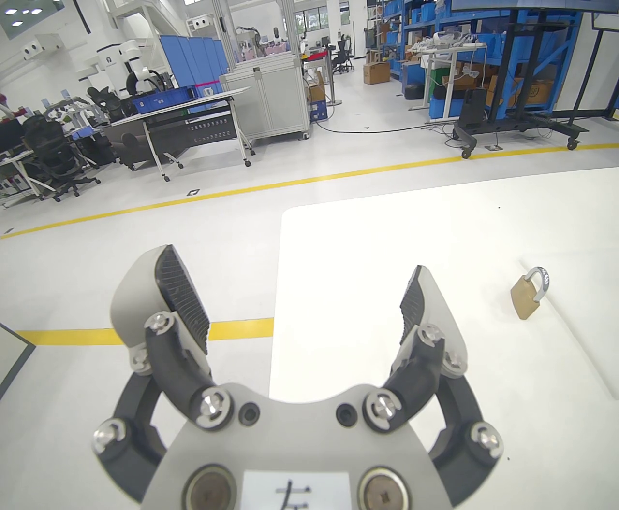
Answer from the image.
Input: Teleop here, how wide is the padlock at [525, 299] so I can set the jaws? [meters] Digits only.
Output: 0.034
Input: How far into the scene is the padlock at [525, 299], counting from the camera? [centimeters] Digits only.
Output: 26.3
